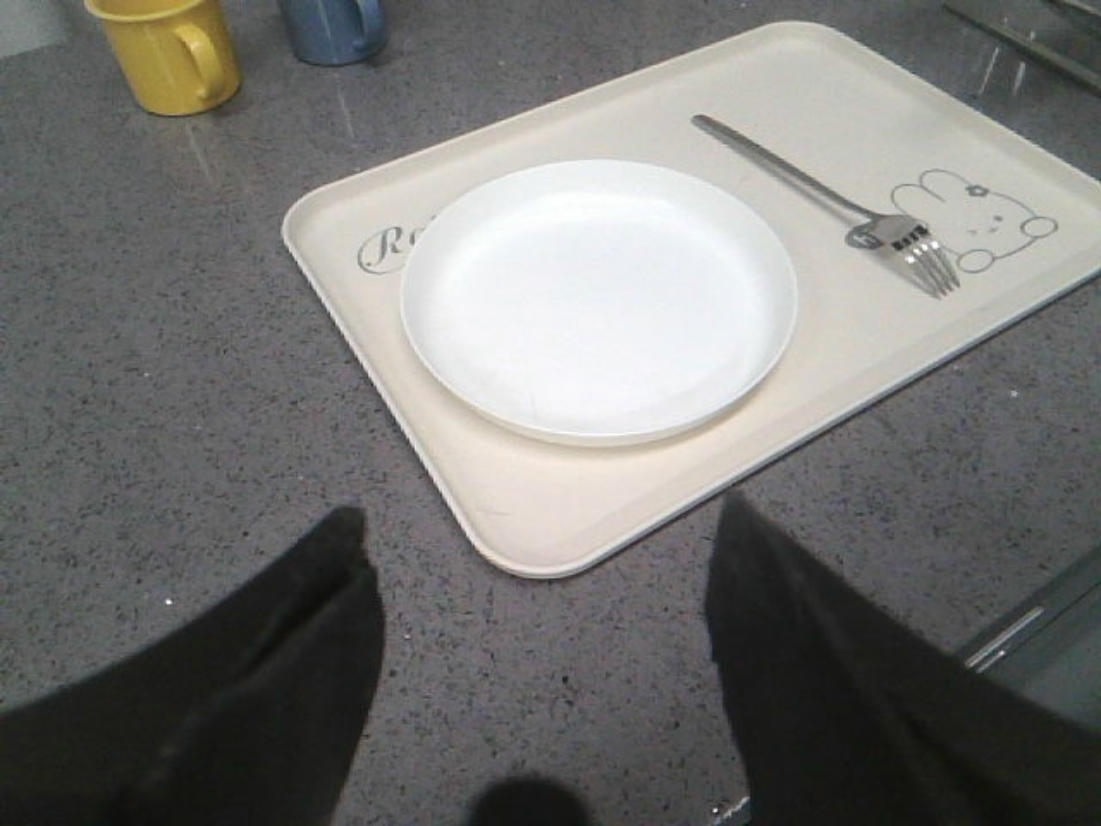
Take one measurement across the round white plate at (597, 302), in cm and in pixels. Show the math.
True size ≈ 18.0 cm
Opposite edges: (401, 302), (795, 302)
Size in pixels = 795 - 401 = 394 px
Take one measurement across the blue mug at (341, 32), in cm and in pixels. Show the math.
True size ≈ 6.4 cm
Opposite edges: (289, 32), (386, 32)
Size in pixels = 386 - 289 = 97 px
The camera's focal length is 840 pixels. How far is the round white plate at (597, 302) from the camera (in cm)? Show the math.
Distance from the camera = focal length × true size / size in pixels = 840 × 18.0 / 394 = 38.4 cm
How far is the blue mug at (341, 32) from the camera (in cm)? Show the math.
Distance from the camera = focal length × true size / size in pixels = 840 × 6.4 / 97 = 55.4 cm
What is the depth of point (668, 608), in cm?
30.5
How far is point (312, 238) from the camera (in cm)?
44.2
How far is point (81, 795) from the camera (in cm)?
5.8
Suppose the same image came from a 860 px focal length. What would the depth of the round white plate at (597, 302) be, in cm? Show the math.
Distance from the camera = focal length × true size / size in pixels = 860 × 18.0 / 394 = 39.3 cm
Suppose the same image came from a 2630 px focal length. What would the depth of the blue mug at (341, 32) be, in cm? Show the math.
Distance from the camera = focal length × true size / size in pixels = 2630 × 6.4 / 97 = 173.5 cm
